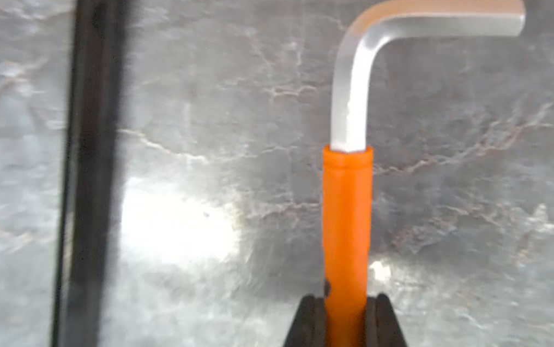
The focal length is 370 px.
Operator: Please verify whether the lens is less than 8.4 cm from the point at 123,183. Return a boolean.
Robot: False
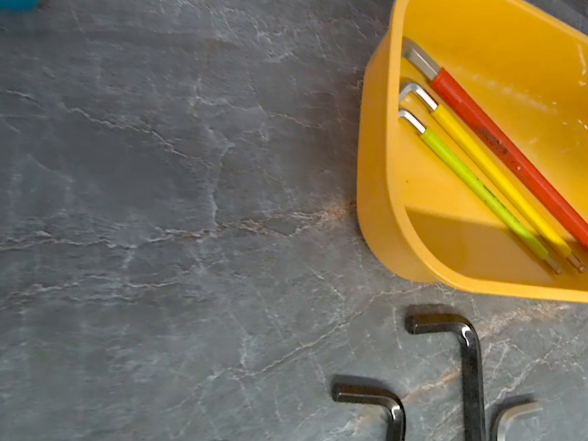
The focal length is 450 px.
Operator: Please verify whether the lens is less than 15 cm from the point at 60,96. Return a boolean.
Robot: False
